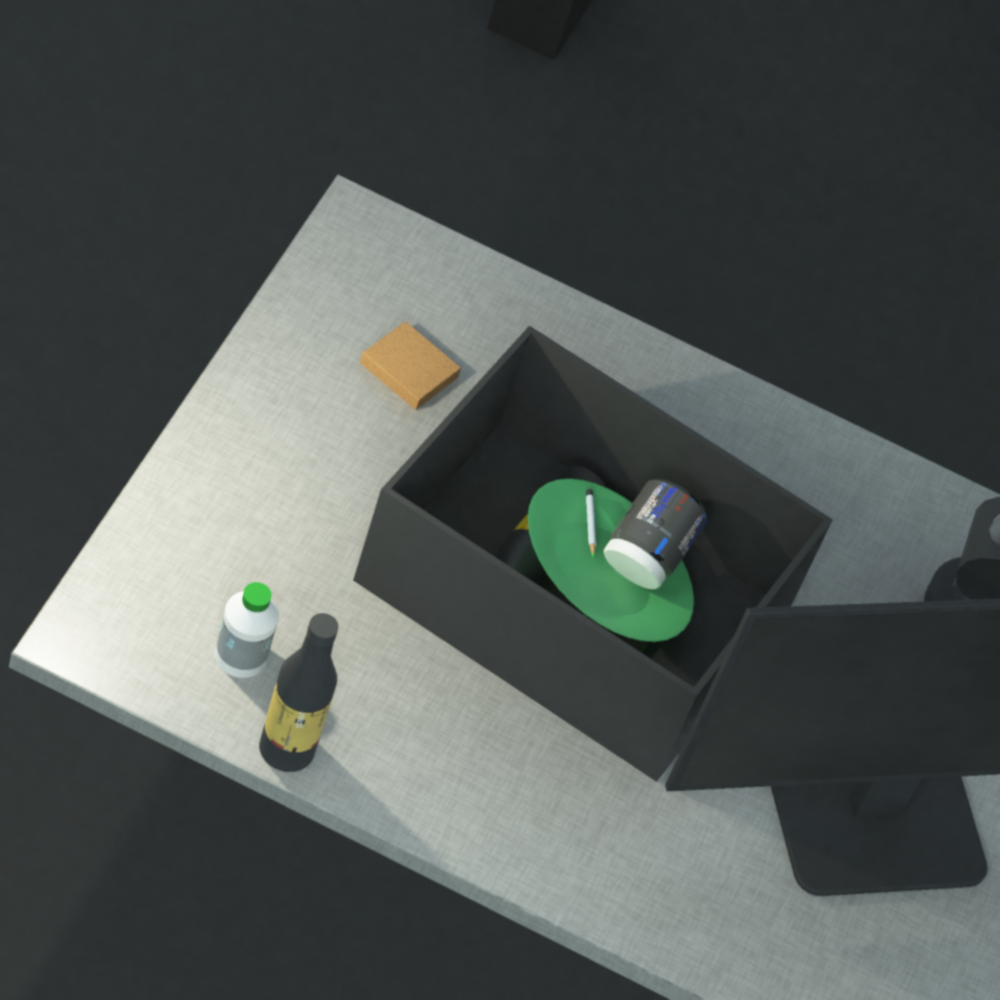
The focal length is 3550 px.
[request] How far does the box @ (410, 365) sit from the jar @ (655, 533)? In metres, please.
[reply] Looks like 0.39 metres.
[request] Any idea how far the bottle @ (247, 631) is from the surface at (409, 352)? In metres, please.
[reply] It's about 0.49 metres.
[request] Where along the depth axis is the pen @ (591, 520), counting from the camera? In metres, please.
[reply] Close to 3.92 metres.
